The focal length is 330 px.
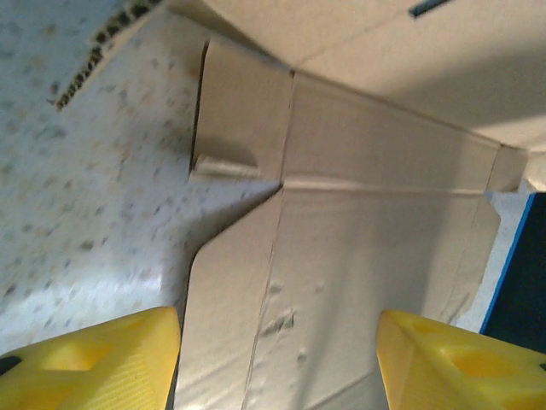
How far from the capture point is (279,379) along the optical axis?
0.643 ft

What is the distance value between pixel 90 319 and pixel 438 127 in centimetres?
23.3

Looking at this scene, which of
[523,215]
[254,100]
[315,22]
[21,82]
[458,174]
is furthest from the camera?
[523,215]

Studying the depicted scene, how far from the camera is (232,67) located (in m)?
0.121

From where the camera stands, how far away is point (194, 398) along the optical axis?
156mm

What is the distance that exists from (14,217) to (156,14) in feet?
0.237

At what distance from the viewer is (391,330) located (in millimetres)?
83

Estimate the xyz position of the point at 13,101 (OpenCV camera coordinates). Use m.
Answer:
(-0.067, -0.027, 0.085)

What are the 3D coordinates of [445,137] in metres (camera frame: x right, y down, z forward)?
(0.126, -0.049, 0.241)

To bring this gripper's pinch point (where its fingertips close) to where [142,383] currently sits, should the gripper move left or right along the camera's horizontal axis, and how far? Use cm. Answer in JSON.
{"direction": "left", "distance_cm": 2.9}

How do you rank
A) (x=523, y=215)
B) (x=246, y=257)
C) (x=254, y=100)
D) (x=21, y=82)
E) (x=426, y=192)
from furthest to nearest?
(x=523, y=215)
(x=426, y=192)
(x=246, y=257)
(x=254, y=100)
(x=21, y=82)

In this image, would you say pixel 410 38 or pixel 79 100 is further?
pixel 410 38

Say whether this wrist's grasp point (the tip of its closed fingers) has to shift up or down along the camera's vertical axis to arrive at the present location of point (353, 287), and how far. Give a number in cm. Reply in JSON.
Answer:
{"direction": "down", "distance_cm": 2.1}

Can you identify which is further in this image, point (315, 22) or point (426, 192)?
point (426, 192)

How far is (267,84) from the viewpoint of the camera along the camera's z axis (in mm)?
133

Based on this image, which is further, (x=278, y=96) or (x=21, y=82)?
(x=278, y=96)

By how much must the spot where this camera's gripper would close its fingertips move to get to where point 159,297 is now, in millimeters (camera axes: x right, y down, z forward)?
(-46, 2, 36)

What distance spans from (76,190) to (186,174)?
36 millimetres

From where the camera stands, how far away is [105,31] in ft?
0.306

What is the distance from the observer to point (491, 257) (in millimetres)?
421

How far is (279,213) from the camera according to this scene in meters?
0.157

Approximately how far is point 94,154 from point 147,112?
21 millimetres

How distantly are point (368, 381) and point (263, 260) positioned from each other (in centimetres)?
19.4

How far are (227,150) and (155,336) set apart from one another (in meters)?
0.074

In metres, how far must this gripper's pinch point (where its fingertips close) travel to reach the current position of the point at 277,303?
0.084

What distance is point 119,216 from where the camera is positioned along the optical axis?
0.362 feet

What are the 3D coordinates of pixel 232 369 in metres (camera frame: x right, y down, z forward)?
(-0.020, 0.083, 0.167)
